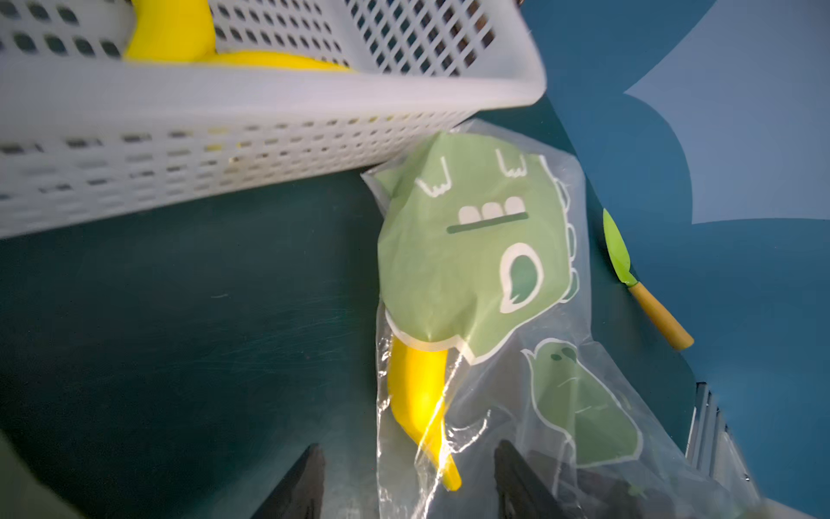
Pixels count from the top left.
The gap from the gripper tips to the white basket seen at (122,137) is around 115 mm.
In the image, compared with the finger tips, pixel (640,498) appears lower.
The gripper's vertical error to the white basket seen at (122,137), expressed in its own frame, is 83 mm up.
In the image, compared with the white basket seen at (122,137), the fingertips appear lower.
